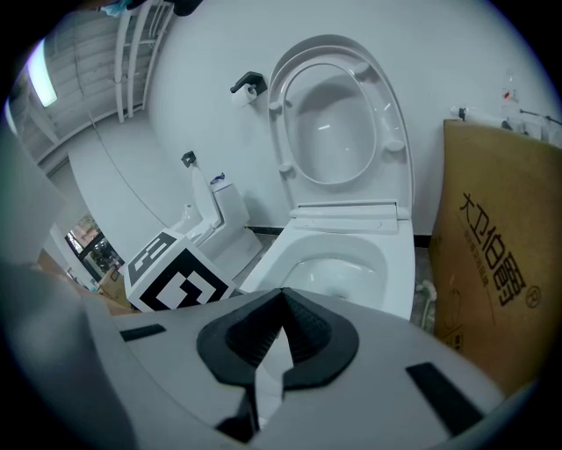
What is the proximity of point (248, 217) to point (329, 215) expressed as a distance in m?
0.756

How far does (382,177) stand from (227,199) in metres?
0.863

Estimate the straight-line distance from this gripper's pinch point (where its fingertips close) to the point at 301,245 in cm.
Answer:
30.5

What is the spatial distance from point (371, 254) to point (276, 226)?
0.954 metres

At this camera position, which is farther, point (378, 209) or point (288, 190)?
point (288, 190)

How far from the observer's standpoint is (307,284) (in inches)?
16.83

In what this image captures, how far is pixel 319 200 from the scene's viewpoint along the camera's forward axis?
41.1 cm

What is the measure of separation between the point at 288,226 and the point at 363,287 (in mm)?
314

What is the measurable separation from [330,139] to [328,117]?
6.7 cm

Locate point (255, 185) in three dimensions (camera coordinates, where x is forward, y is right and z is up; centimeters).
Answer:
(101.9, -21.9, 30.9)

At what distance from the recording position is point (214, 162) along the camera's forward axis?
1.118 metres

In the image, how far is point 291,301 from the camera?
3.45 inches

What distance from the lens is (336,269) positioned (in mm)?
412

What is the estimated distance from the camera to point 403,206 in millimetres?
265

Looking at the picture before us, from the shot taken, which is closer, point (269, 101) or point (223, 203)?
point (269, 101)

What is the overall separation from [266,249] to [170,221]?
2005 millimetres

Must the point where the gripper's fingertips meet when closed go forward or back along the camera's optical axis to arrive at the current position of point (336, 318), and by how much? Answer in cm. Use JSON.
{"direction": "back", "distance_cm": 4.5}

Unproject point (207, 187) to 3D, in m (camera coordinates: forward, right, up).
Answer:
(0.790, -0.493, 0.238)

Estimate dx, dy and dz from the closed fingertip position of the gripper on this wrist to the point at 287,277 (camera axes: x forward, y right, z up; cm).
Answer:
(28.4, 2.2, -11.1)

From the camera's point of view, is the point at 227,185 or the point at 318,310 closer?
the point at 318,310

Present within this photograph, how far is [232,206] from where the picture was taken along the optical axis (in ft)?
2.951

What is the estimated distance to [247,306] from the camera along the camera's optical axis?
7.7 cm

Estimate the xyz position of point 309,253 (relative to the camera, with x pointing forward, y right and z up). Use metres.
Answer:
(0.420, 0.087, -0.097)

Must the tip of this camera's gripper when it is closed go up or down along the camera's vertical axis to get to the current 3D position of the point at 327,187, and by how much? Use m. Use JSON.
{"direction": "up", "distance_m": 0.158}

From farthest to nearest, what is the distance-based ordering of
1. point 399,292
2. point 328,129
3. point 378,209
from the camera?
point 328,129 > point 378,209 > point 399,292

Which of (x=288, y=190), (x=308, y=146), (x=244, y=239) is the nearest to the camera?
(x=308, y=146)

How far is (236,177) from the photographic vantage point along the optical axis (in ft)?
3.542
